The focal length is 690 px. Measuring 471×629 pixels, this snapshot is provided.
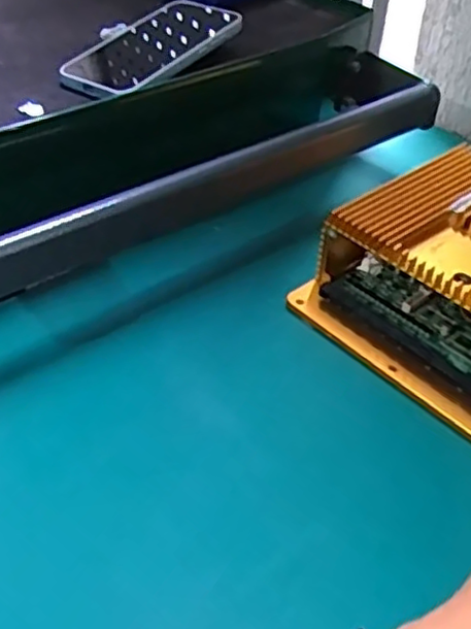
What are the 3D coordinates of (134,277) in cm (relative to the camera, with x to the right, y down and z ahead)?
(-7.8, -2.9, 52.3)

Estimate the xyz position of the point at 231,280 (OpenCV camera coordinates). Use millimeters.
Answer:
(-4, -27, 533)

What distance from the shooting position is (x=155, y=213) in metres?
0.472

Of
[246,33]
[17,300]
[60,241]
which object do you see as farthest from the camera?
[246,33]

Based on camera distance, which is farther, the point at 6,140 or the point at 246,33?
the point at 246,33

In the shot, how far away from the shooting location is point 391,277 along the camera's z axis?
1.692 feet

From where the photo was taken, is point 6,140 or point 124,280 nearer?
point 6,140

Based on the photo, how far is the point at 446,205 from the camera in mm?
488

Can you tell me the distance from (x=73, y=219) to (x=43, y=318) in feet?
0.306

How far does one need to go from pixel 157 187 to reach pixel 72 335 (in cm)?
11.7

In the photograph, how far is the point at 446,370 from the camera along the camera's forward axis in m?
0.447

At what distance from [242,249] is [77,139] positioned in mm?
157

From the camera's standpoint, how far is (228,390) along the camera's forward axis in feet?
1.472

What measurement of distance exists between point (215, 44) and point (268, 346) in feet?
0.804

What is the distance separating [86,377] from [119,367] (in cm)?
2.3

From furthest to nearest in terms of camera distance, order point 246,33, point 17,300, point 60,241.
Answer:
point 246,33, point 17,300, point 60,241

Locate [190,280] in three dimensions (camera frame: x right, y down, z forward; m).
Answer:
(-0.036, -0.027, 0.528)

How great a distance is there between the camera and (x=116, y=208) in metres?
0.441

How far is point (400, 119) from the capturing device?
587mm

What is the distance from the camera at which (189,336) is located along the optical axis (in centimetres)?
48.4

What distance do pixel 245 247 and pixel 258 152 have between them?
0.290 feet

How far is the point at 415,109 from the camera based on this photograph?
1.934 feet

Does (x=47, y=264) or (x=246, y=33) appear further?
(x=246, y=33)
